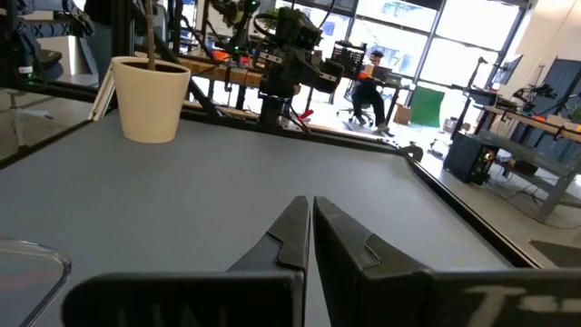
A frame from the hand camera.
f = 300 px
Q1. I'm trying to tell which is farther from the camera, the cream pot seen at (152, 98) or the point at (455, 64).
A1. The point at (455, 64) sits farther back.

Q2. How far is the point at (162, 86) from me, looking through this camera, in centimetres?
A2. 51.9 centimetres, roughly.

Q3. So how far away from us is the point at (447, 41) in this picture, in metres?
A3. 4.735 metres or so.

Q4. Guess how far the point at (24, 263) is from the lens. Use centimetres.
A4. Somewhere near 25.3 centimetres.

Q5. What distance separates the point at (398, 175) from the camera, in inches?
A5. 27.3 inches or so.

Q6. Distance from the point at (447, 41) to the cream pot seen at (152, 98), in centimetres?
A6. About 537.4 centimetres.

